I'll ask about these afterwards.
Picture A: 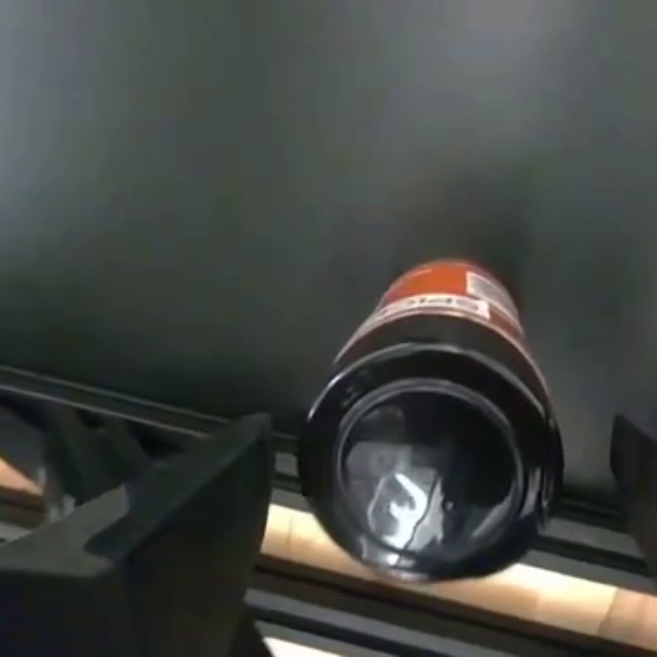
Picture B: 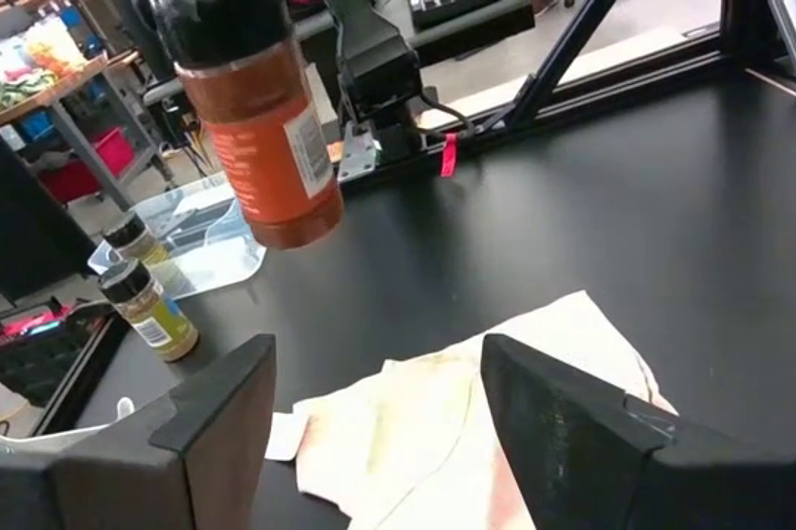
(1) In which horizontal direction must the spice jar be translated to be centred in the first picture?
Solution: left
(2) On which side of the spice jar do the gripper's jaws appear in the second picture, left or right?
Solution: right
